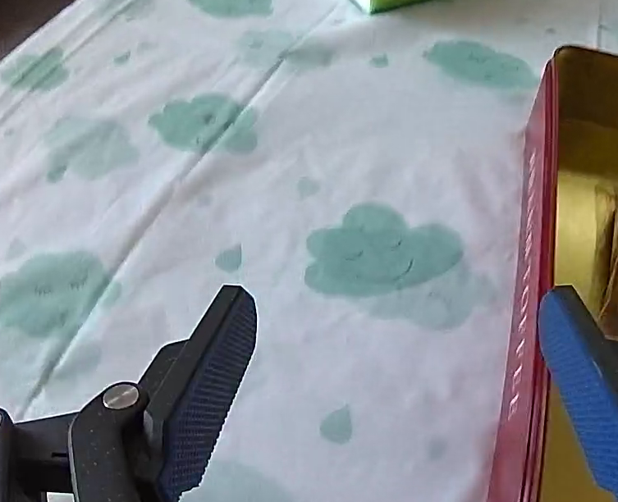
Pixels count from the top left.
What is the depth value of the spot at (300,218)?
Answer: Approx. 22.5 centimeters.
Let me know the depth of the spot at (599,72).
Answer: Approx. 21.0 centimeters.
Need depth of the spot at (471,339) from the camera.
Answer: Approx. 18.8 centimeters.
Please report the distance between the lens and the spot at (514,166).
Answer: Approx. 23.1 centimeters.
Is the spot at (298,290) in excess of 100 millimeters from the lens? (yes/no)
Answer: Yes.
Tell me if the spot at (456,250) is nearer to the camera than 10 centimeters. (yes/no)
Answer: No.
